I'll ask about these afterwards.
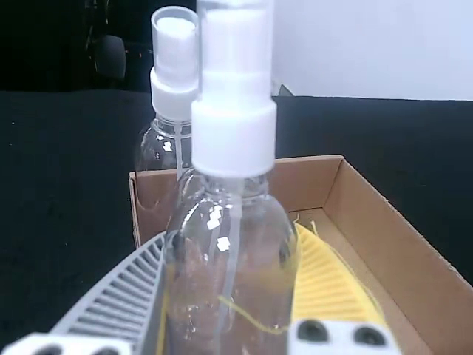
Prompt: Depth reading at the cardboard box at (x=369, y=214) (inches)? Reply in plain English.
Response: Its depth is about 9.3 inches.

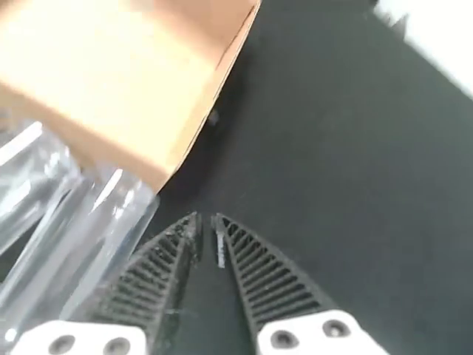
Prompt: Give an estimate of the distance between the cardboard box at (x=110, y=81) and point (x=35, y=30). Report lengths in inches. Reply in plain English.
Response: Estimated: 2.1 inches.

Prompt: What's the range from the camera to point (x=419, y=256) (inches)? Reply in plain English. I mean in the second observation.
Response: 11.3 inches from the camera.

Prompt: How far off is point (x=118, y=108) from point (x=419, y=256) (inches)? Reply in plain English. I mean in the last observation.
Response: Somewhere around 10.5 inches.

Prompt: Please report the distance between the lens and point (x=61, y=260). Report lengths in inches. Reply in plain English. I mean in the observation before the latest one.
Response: I'd estimate 8.4 inches.

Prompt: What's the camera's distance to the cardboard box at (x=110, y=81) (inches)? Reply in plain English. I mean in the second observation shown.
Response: 8.4 inches or so.

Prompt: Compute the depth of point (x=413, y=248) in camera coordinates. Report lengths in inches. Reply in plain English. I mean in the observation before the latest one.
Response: Somewhere near 8.2 inches.

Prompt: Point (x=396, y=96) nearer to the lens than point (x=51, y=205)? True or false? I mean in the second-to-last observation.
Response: False.

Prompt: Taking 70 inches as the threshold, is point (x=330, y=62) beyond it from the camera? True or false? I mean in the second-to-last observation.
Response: False.

